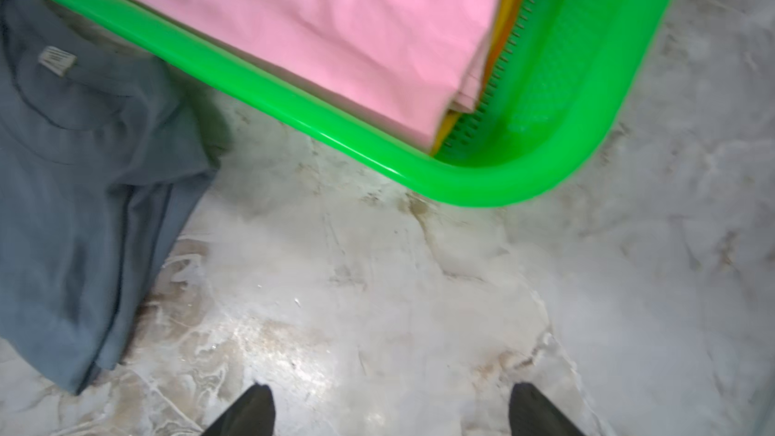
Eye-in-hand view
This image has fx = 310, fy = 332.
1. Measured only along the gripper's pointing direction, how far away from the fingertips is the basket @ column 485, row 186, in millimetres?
The basket @ column 485, row 186 is 76 millimetres ahead.
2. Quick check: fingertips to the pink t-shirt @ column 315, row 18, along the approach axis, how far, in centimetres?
Roughly 14.7 centimetres ahead of the tips.
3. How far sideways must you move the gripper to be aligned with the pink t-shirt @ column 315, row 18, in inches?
1.8 inches left, more or less.
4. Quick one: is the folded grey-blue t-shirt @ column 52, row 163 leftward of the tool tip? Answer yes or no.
yes
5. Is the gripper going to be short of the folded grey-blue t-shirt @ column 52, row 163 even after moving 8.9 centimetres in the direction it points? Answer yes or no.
yes
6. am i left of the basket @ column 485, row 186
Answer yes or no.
yes
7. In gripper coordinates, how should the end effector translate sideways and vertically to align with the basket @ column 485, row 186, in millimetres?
Shift 42 millimetres right and 37 millimetres up.
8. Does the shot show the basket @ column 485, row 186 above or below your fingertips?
In the shot, the basket @ column 485, row 186 is above the fingertips.
